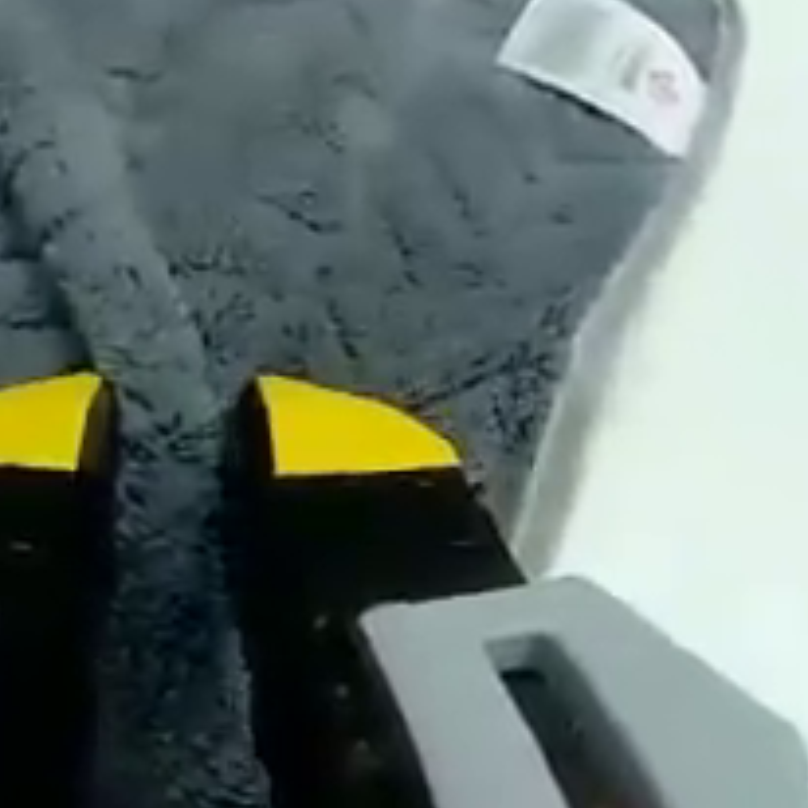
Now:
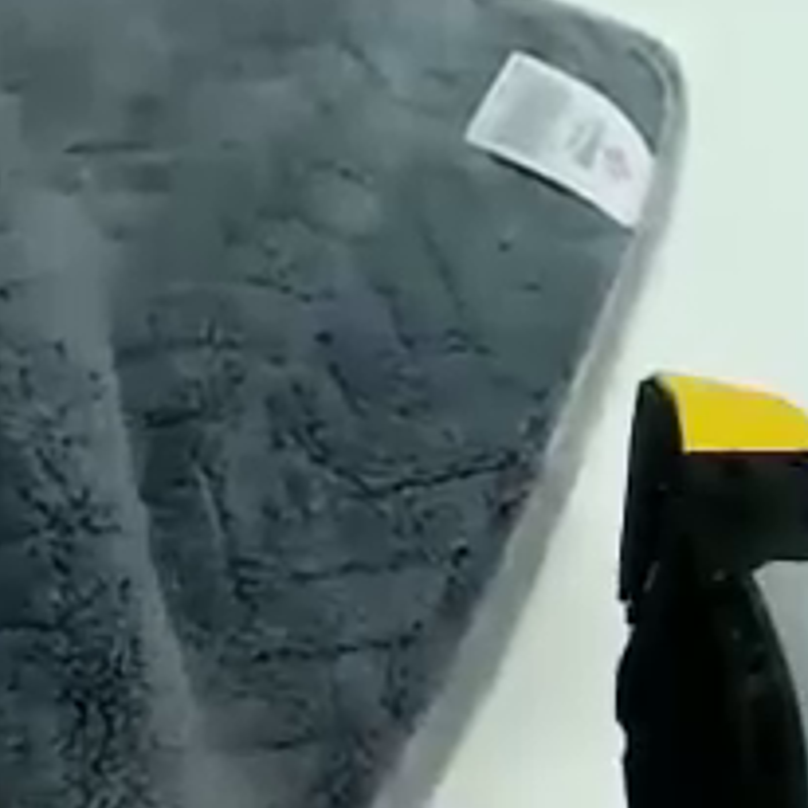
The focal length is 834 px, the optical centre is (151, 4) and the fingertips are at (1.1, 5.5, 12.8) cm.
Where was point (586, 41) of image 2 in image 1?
out of view
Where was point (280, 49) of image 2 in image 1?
out of view
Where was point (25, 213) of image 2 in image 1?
[82, 138]
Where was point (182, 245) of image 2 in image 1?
[232, 167]
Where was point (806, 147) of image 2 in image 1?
out of view
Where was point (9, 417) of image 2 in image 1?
[97, 347]
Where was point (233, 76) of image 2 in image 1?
[271, 2]
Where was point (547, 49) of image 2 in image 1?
out of view
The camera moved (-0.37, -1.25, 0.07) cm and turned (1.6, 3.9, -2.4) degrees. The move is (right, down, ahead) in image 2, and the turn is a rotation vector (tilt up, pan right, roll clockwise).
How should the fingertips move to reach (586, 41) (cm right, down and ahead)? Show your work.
In image 1: out of view, so can't triangulate
Depth ≈ 23.8 cm
Right of the camera ≈ 13.7 cm
Down from the camera ≈ 1.2 cm
From the fingertips = (right, down, depth) - fingertips = (13.7, 1.2, 23.8) - (1.1, 5.5, 12.8) = (12.6, -4.3, 11.0) cm
Would the fingertips close on that exact spot? no
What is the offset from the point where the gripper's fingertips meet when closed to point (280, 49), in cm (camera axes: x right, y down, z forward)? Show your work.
In image 1: out of view, so can't triangulate
Depth ≈ 23.3 cm
Right of the camera = (x - centre x) · depth / focal length = (280 - 151) · 23.3 / 834 = 3.6 cm
Down from the camera = (y - centre y) · depth / focal length = (49 - 4) · 23.3 / 834 = 1.3 cm
From the fingertips = (right, down, depth) - fingertips = (3.6, 1.3, 23.3) - (1.1, 5.5, 12.8) = (2.5, -4.2, 10.5) cm
Would the fingertips close on that exact spot? no
